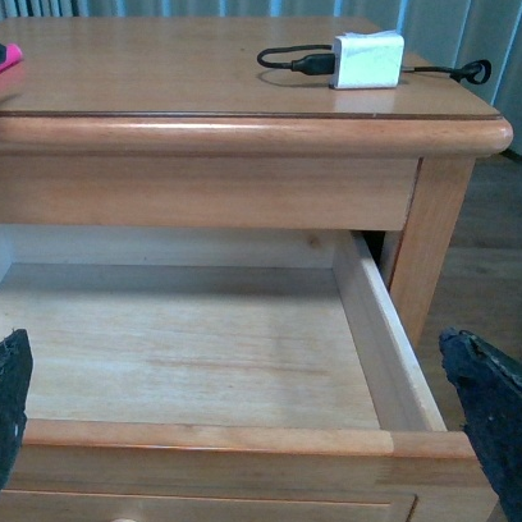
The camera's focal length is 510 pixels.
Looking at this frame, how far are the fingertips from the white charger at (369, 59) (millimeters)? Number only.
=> 334
